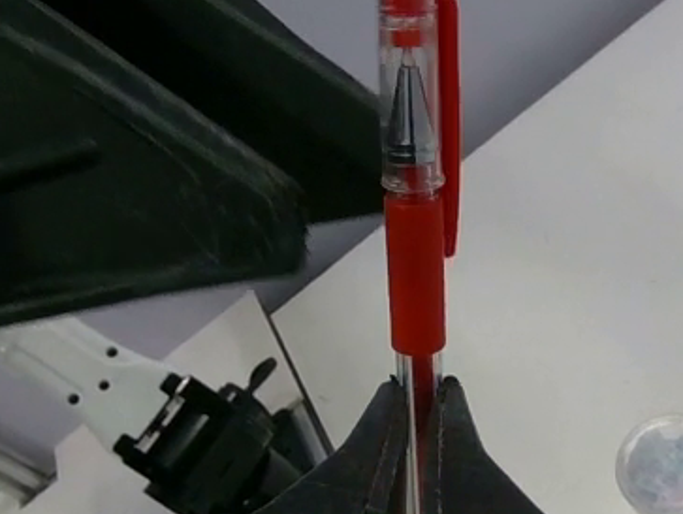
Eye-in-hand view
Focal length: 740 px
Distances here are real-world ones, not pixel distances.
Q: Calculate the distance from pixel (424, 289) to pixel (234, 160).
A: 4cm
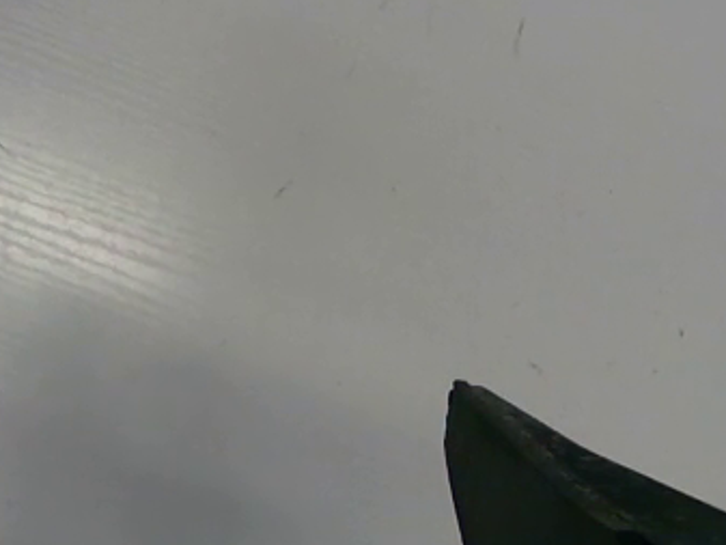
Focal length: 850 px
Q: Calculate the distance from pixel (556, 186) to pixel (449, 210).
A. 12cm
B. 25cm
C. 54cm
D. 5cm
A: D. 5cm
